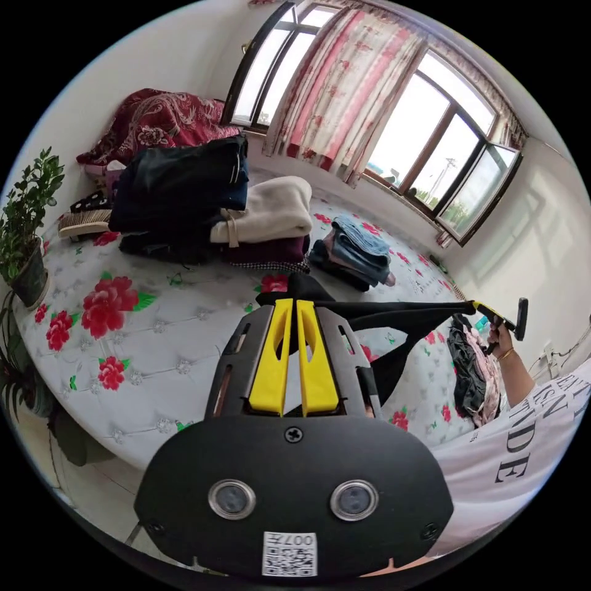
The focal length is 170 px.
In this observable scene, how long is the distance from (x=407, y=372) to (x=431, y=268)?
1.83 meters

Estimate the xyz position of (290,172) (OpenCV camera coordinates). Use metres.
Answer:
(-0.069, -1.348, 1.532)

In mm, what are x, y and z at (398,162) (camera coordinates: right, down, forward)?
(1260, -1705, 1516)

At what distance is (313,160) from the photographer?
1406mm

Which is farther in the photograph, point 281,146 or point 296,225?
point 281,146

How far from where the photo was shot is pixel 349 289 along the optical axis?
0.78m

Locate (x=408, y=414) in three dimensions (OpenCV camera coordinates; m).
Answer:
(0.401, 0.408, 0.464)

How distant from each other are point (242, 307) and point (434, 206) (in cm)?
289.9

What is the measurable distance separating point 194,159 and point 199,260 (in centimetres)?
31.9

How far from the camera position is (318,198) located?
1.57 metres

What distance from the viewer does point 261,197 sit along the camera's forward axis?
54.5 cm

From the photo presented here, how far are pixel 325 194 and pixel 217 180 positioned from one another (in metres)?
1.65

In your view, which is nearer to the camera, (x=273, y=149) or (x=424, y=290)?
(x=424, y=290)

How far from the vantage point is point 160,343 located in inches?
14.20

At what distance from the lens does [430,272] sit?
1616mm

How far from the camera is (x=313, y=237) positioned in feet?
3.23

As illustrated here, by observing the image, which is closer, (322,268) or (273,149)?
(322,268)

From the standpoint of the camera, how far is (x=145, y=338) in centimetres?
34.8

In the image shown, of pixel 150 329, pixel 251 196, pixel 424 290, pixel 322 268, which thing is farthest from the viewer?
pixel 424 290

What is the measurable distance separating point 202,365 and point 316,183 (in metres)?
1.92

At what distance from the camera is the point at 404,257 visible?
1.46m

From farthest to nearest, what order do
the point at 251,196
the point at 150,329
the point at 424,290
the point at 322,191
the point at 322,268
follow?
the point at 322,191 > the point at 424,290 > the point at 322,268 > the point at 251,196 > the point at 150,329

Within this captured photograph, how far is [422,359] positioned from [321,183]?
5.994 feet
